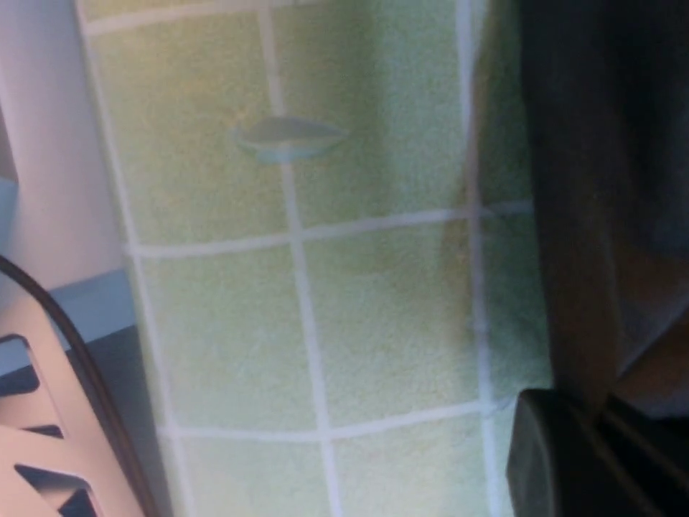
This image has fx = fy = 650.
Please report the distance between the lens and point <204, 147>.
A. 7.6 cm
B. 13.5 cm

B.

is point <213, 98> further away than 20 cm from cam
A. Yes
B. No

B.

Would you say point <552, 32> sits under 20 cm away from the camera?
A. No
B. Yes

B.

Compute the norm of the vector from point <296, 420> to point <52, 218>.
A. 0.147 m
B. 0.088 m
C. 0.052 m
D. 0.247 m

D.

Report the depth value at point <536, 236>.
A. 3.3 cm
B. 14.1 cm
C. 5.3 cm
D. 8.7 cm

B.

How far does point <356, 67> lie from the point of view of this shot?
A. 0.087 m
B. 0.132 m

B.

